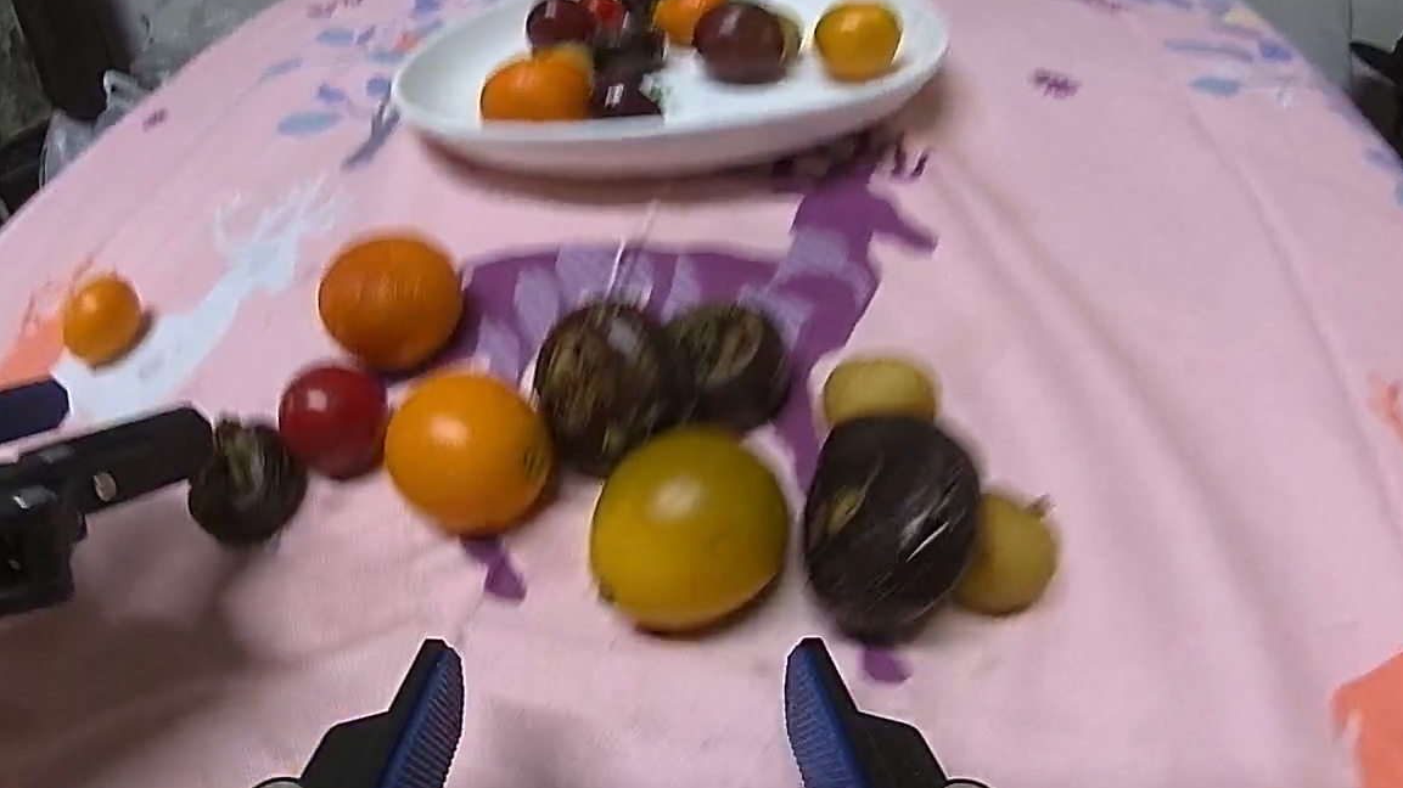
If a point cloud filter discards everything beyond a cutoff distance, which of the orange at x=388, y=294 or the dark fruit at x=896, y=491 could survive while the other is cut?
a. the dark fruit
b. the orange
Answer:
a. the dark fruit
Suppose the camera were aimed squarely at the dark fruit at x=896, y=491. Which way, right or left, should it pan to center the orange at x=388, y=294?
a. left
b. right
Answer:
a. left
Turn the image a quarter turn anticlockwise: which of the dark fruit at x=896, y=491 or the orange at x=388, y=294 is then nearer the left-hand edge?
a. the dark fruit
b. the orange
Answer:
b. the orange
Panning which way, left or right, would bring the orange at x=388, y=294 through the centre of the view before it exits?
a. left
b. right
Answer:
a. left
